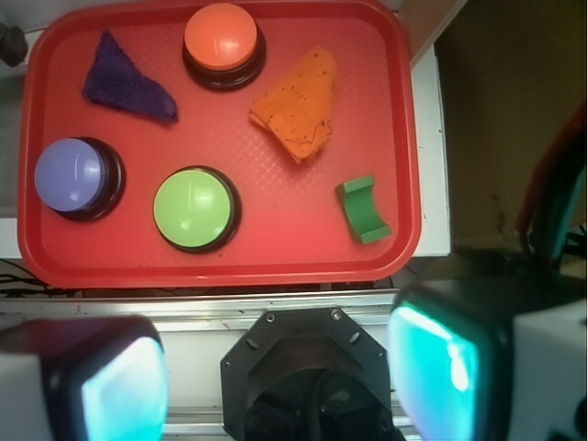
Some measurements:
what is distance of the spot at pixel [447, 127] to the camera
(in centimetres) 32.1 centimetres
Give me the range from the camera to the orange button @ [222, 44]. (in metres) 0.279 metres
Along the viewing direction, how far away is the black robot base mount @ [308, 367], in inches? 8.1 inches
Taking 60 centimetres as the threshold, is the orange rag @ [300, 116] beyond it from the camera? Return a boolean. False
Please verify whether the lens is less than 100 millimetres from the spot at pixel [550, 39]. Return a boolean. False
